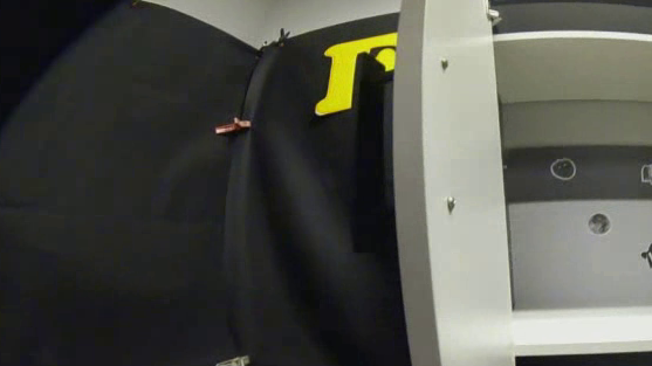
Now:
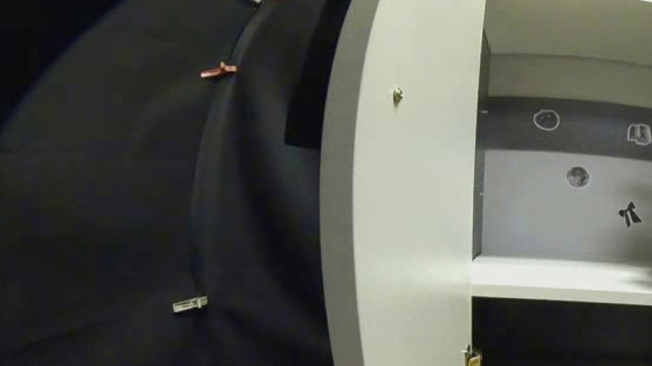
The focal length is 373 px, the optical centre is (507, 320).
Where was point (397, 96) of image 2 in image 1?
[450, 204]
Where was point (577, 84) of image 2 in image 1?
[587, 132]
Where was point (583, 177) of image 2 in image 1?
[604, 223]
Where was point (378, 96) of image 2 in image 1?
[437, 205]
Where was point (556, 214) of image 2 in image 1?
[582, 263]
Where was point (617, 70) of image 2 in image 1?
[622, 113]
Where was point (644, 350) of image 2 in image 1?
out of view
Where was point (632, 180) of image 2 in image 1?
[651, 221]
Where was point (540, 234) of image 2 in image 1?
[569, 282]
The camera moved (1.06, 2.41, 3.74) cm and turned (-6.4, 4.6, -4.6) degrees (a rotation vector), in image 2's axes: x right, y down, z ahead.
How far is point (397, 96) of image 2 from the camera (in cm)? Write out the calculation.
In image 1: (450, 204)
Lens distortion: too large to triangulate
Depth ≈ 13.5 cm
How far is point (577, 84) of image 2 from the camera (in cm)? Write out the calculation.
In image 1: (587, 132)
Lens distortion: too large to triangulate
Depth ≈ 53.8 cm
